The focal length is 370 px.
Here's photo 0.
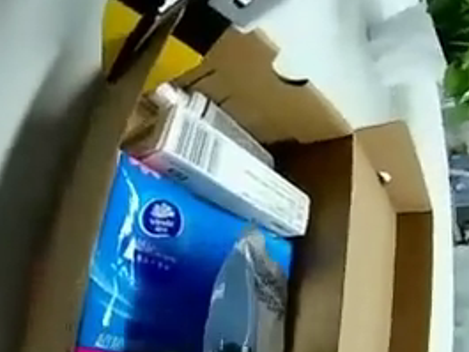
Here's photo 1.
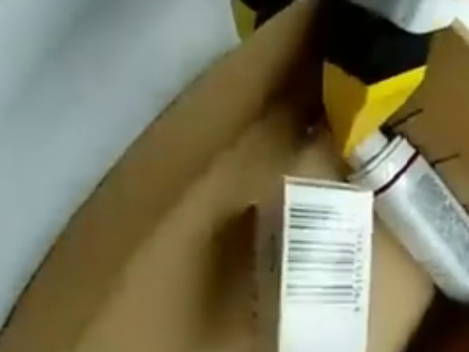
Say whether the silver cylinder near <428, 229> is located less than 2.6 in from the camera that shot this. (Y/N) N
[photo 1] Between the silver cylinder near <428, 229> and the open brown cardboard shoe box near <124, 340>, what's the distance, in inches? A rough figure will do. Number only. 6
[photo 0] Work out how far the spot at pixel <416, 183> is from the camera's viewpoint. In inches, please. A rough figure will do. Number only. 12
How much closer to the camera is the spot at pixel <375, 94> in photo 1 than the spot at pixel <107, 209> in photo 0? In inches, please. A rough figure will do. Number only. 2
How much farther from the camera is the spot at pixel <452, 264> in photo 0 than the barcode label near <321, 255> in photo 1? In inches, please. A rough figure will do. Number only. 28
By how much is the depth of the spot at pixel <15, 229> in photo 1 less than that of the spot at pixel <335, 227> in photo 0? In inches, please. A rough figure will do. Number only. 3
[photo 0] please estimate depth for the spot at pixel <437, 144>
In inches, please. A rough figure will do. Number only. 37
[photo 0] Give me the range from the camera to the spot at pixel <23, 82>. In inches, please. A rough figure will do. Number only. 7
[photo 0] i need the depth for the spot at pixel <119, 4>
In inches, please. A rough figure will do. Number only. 6
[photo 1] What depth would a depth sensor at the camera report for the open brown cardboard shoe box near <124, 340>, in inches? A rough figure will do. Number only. 6
